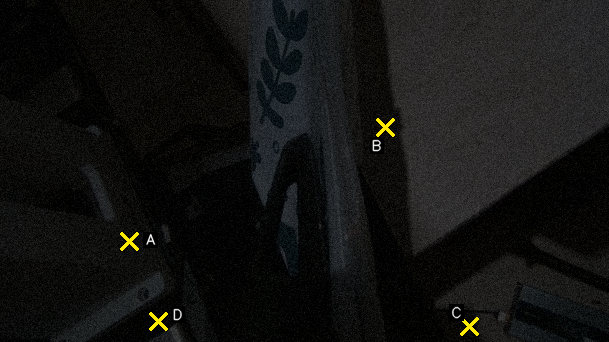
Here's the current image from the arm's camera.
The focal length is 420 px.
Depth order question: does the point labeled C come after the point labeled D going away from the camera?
yes

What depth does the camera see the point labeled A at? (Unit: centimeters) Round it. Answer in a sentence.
The point labeled A sits about 37 cm away.

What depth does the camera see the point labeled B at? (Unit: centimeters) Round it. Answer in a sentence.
That's 24 cm.

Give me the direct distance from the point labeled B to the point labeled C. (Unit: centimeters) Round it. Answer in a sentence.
They're about 79 cm apart.

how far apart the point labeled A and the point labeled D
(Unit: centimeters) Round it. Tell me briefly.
Approximately 8 cm.

